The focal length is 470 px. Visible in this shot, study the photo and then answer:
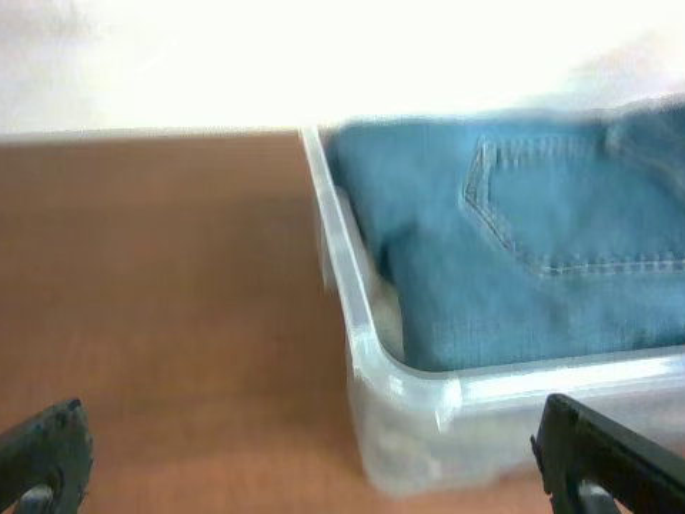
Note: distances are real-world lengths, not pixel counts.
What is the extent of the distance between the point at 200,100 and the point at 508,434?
50.3cm

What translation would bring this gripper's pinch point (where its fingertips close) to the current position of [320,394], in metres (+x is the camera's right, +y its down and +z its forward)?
(-0.009, 0.060, 0.220)

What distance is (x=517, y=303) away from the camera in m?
0.24

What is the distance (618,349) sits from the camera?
222mm

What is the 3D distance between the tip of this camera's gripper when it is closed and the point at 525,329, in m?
0.16

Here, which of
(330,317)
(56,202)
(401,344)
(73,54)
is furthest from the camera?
(73,54)

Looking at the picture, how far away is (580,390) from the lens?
0.574ft

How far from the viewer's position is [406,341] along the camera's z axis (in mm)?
235

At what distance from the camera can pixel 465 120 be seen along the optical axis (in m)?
0.36

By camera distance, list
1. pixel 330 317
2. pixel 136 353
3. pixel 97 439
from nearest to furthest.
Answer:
pixel 97 439 → pixel 136 353 → pixel 330 317

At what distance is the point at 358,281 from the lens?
0.669ft

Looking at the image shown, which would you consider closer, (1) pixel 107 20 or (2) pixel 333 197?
(2) pixel 333 197

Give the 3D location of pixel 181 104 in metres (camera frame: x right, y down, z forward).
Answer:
(-0.197, -0.186, 0.558)

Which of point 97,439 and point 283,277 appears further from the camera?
point 283,277

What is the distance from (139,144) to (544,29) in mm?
516

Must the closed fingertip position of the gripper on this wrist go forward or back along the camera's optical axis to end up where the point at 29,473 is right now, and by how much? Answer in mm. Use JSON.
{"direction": "back", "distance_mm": 22}

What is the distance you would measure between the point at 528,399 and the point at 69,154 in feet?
1.80

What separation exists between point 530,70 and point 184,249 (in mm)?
493

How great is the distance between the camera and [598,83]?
0.64 metres

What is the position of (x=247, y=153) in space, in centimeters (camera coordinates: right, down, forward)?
(-11.4, -12.3, 54.8)

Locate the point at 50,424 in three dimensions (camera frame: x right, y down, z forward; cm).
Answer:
(-5.2, 3.0, 7.9)

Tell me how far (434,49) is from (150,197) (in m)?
0.38

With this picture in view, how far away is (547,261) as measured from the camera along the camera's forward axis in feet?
0.92

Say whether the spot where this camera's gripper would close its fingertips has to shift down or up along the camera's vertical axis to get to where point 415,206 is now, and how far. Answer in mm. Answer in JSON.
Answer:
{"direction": "up", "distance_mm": 64}

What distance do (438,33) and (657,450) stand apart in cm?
57.6

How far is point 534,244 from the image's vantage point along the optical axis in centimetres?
28.9

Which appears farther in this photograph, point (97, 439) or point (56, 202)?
point (56, 202)
